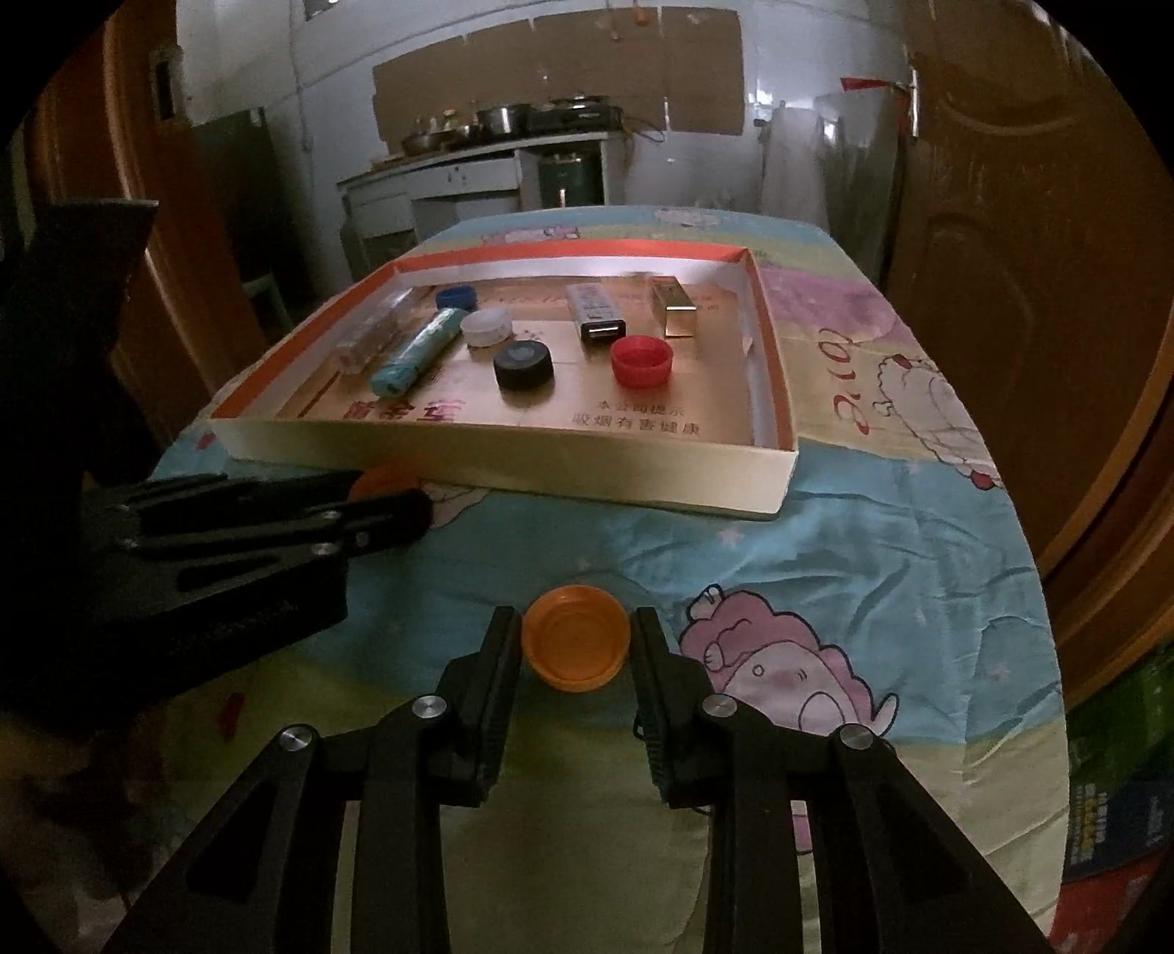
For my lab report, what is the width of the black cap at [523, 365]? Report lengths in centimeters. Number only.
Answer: 2.8
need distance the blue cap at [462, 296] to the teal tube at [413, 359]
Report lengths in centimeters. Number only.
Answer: 8.6
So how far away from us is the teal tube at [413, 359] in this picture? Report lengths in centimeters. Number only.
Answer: 23.4
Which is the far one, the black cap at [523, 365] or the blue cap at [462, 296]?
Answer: blue cap
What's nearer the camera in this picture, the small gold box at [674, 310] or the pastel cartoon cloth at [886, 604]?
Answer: pastel cartoon cloth
